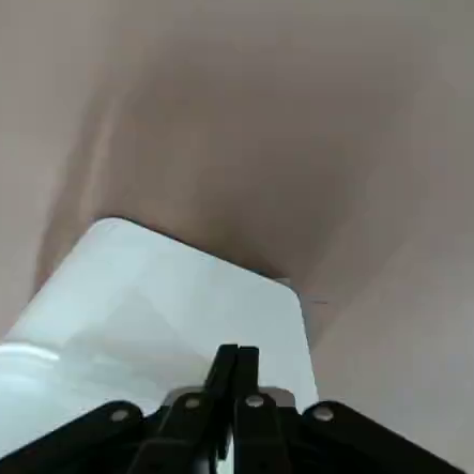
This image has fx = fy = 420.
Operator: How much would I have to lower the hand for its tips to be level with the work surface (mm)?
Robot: 92 millimetres
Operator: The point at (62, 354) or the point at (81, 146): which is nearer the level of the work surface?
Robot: The point at (81, 146)
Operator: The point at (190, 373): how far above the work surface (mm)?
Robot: 92 millimetres
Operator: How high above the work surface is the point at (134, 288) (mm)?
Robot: 54 millimetres
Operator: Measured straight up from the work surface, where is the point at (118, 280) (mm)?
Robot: 52 millimetres
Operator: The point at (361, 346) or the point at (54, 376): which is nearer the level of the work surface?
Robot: The point at (361, 346)
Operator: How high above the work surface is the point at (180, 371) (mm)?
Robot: 93 millimetres
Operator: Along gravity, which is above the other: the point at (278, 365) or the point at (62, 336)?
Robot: The point at (62, 336)
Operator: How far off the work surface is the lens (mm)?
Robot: 196 millimetres
